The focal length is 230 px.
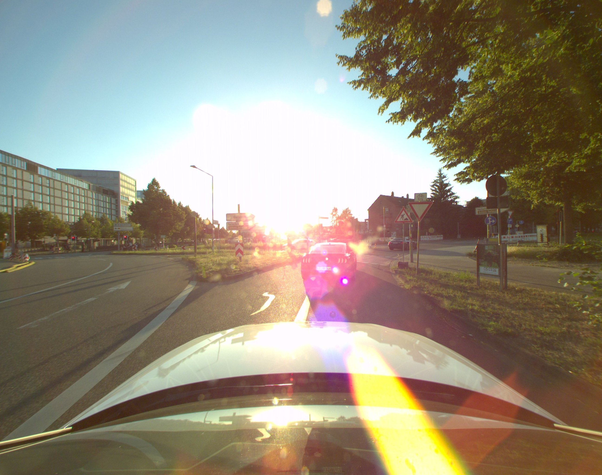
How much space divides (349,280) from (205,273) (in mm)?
6370

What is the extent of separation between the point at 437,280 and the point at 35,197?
381ft

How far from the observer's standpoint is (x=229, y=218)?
1302 cm

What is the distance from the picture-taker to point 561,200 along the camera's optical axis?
11608 mm

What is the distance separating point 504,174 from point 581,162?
170 centimetres

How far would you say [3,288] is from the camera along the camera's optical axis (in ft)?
26.0

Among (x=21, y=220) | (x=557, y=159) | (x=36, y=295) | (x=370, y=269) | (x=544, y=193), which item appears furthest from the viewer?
(x=21, y=220)

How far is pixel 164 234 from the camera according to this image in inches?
1828

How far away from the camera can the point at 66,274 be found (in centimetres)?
1147

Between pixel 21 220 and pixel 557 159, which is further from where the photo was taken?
pixel 21 220

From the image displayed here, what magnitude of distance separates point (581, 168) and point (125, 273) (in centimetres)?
1777

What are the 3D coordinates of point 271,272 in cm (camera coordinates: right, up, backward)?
(-161, -172, -1073)

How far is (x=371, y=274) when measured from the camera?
31.7 ft

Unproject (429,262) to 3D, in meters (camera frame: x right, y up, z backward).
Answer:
(7.39, -1.53, -13.41)

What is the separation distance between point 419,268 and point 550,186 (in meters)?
7.82

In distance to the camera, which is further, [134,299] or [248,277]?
[248,277]

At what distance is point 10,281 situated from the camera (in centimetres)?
921

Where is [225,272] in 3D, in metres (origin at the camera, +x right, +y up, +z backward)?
(-3.45, -1.56, -9.72)

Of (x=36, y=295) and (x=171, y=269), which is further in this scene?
(x=171, y=269)

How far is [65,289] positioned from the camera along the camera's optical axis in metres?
7.56

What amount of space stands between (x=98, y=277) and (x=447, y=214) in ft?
224

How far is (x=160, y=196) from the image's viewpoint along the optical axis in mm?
46751

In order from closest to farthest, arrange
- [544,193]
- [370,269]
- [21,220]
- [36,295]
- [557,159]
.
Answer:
1. [557,159]
2. [36,295]
3. [370,269]
4. [544,193]
5. [21,220]
